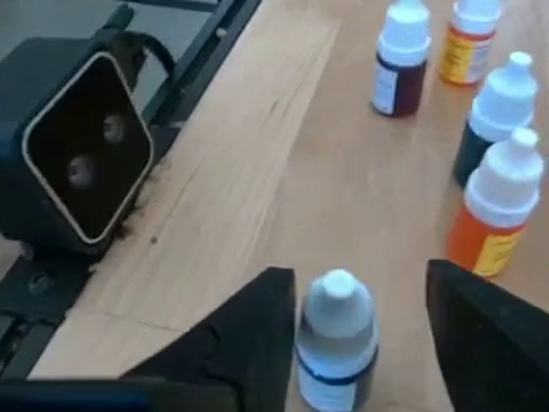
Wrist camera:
Straight-line distance, the surface at (440,112) to the surface at (362,73): 39 mm.
Ranking the dark bottle near (332,342) and the surface at (260,345) by depth, the farther comes out as the dark bottle near (332,342).
The surface at (260,345) lies at a distance from the dark bottle near (332,342) of about 32 mm.
Of the surface at (180,285) and the surface at (520,217), nearest the camera position is the surface at (520,217).
From the viewpoint of this photo, the surface at (362,73) is 207 mm away.
